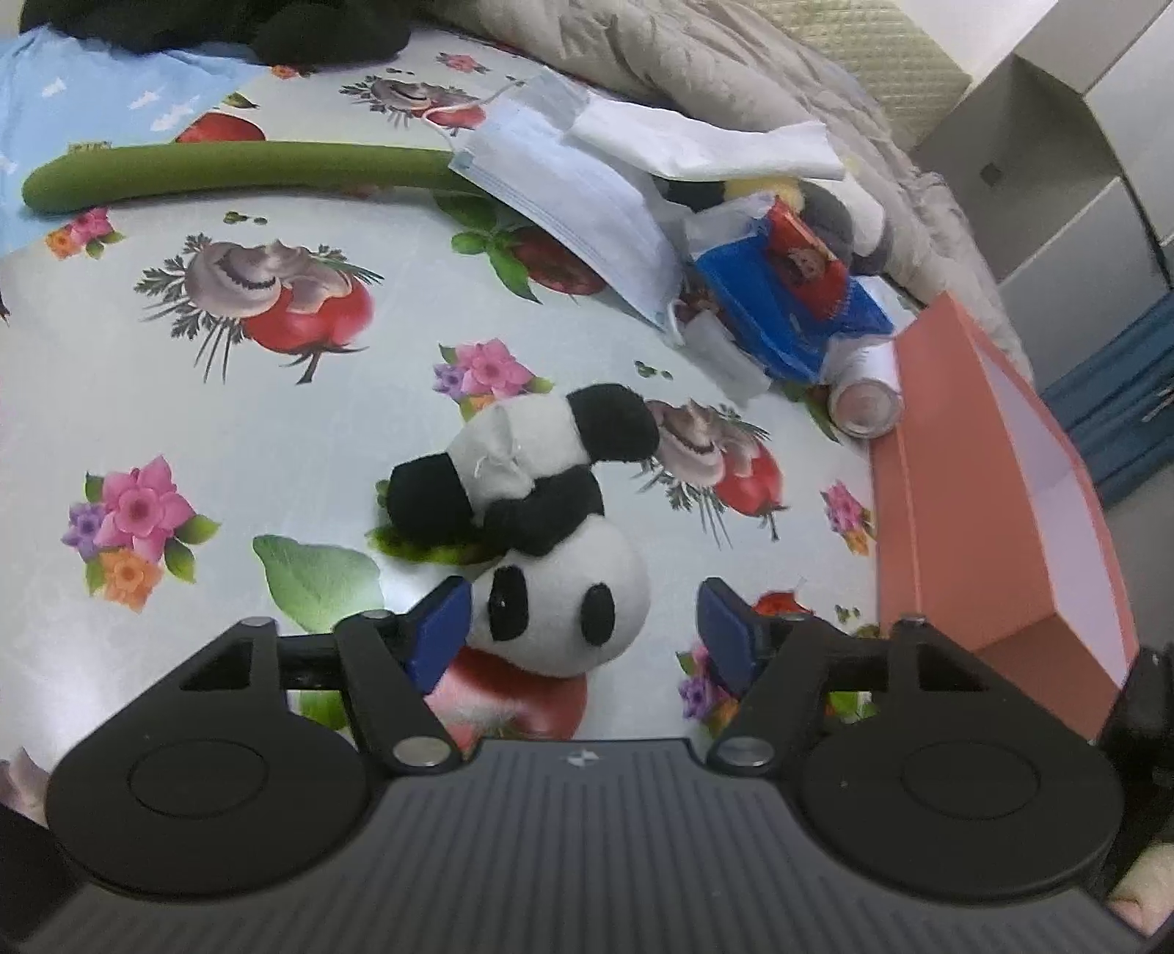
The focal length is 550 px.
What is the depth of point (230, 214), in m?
0.229
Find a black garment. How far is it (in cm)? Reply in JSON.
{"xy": [348, 41], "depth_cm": 32.7}
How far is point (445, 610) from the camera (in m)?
0.116
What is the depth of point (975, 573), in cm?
24.8
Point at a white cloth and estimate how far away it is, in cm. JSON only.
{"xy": [666, 144], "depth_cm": 31.0}
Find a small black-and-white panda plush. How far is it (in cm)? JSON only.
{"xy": [564, 601], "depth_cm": 14.5}
